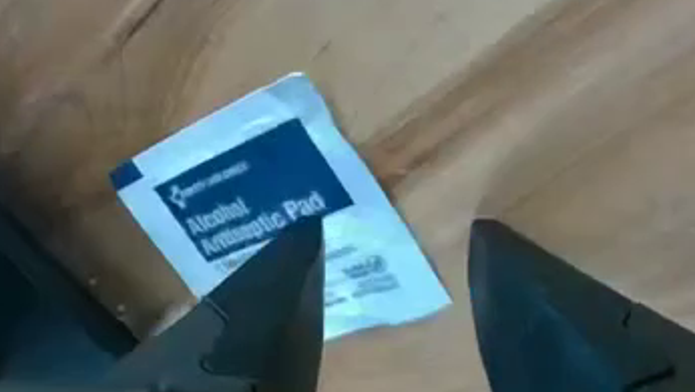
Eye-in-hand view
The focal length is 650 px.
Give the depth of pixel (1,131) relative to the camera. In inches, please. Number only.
5.3
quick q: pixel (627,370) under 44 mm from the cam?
No
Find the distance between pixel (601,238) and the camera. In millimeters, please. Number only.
107
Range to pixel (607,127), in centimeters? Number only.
9.8
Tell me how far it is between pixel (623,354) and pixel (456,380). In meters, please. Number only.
0.071
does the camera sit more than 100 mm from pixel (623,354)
No
